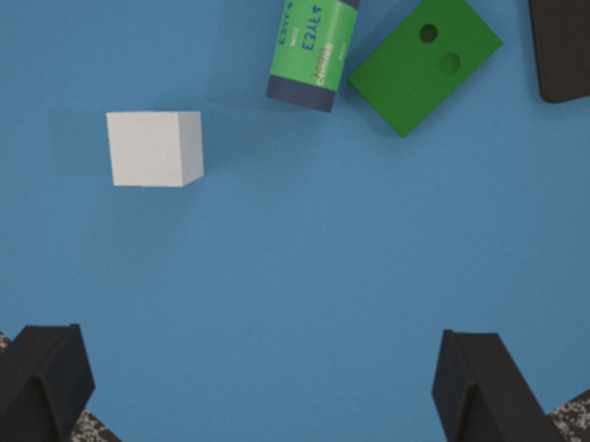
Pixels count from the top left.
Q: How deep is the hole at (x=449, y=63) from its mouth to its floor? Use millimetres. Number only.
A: 3
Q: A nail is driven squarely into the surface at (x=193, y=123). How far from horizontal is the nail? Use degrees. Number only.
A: 0
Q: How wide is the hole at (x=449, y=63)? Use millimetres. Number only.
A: 14
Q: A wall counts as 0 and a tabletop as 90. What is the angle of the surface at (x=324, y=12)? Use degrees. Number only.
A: 80
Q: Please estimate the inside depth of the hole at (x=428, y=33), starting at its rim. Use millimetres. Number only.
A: 9
